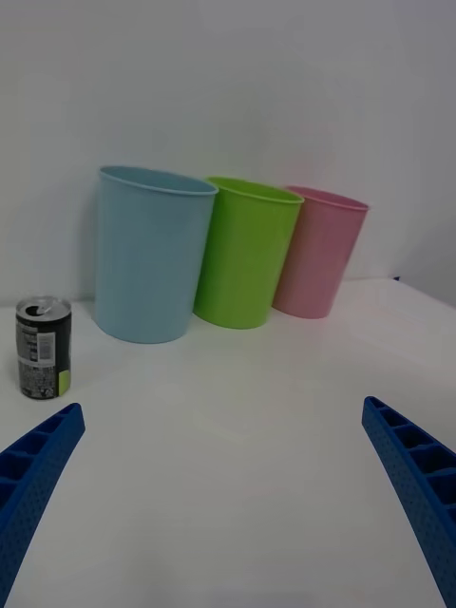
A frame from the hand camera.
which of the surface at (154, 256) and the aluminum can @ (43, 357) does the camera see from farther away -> The surface at (154, 256).
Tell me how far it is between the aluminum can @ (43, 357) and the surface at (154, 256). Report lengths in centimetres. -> About 18.4 cm.
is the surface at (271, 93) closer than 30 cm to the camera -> No.
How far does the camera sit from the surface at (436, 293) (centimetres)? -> About 127.6 cm.
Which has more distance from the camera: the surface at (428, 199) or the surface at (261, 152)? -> The surface at (428, 199).
